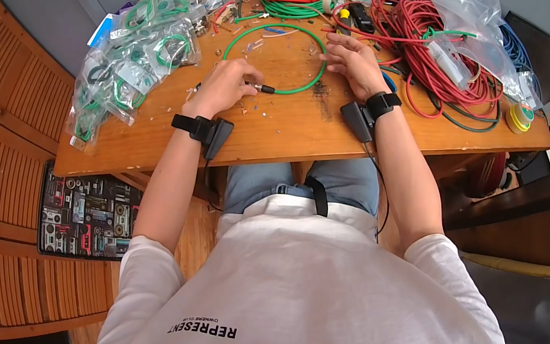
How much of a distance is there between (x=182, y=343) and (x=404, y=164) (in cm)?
36.9

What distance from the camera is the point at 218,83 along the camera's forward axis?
1.196 ft

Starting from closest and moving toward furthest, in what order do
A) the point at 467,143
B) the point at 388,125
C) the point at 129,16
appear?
1. the point at 388,125
2. the point at 467,143
3. the point at 129,16

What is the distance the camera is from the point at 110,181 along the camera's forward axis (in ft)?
3.65

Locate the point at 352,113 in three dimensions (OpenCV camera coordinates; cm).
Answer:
(12.7, -9.6, 38.6)

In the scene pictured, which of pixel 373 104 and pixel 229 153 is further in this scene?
pixel 229 153

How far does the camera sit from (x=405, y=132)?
1.125 ft

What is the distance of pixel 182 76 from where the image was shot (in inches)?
19.59

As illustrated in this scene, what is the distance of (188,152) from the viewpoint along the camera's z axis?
35.1cm

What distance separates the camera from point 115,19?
42.0cm

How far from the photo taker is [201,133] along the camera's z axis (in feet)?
1.18

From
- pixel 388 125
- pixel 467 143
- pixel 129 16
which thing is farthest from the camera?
pixel 129 16

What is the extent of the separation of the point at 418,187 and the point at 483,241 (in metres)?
0.58

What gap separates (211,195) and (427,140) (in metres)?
1.00

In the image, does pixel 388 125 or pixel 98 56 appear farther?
pixel 98 56

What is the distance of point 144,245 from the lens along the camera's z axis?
0.991ft

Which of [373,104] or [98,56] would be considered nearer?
[373,104]

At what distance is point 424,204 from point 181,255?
3.881 feet

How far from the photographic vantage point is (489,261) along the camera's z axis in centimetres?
51.5

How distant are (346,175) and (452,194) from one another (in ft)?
3.01

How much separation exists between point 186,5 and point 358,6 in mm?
423

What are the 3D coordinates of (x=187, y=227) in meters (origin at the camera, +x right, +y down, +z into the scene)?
(-0.444, 0.281, 1.177)

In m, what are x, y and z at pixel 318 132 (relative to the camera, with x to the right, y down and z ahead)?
(0.076, -0.068, 0.423)
